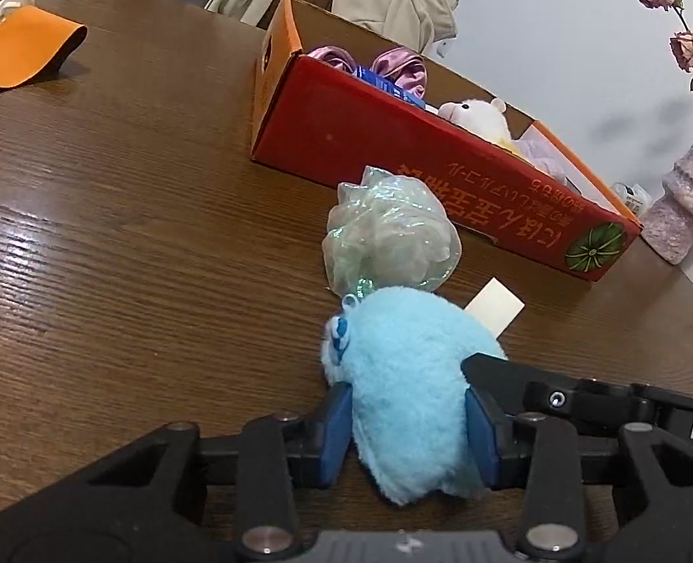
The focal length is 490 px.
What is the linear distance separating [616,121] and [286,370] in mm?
1071

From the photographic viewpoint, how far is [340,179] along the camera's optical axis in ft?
0.966

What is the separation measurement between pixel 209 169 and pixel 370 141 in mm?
94

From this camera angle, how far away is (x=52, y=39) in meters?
0.235

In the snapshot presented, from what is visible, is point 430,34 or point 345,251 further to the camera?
point 430,34

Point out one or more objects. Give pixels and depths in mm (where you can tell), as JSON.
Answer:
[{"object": "iridescent mesh bath puff", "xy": [391, 237]}, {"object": "brown wooden table", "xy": [88, 247], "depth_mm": 173}, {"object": "open red cardboard box", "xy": [447, 182], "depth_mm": 306}]

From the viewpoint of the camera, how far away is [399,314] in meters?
0.159

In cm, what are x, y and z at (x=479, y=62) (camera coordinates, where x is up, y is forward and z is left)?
(75.4, 151.1, -43.8)

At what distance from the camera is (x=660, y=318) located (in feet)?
1.464

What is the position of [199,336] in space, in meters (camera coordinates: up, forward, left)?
(-0.020, 0.170, 0.053)

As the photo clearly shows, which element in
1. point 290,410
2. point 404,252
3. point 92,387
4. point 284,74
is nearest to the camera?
point 92,387

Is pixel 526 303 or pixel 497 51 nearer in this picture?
pixel 526 303

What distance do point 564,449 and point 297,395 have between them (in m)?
0.106

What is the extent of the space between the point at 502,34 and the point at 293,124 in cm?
148.2

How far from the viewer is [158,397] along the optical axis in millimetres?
144

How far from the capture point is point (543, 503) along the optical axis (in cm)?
6.8

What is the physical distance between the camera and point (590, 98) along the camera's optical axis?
3.394 ft

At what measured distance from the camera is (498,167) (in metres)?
0.301
